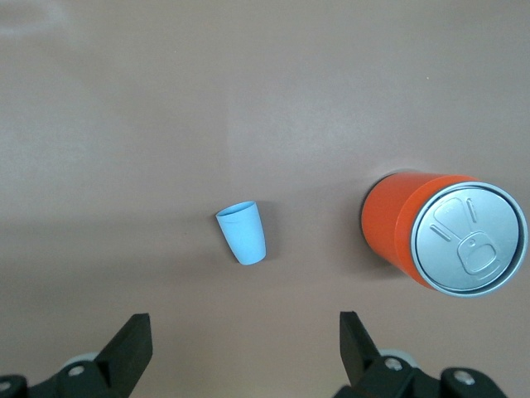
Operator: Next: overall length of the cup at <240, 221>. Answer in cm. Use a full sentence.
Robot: Lengthwise, the cup at <240, 221> comes in at around 12.0cm.
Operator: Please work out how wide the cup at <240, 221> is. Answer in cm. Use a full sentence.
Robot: The cup at <240, 221> is approximately 6.9cm in width.
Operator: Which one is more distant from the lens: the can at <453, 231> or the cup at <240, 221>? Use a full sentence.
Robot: Of the pair the can at <453, 231> and the cup at <240, 221>, the one farther out is the cup.
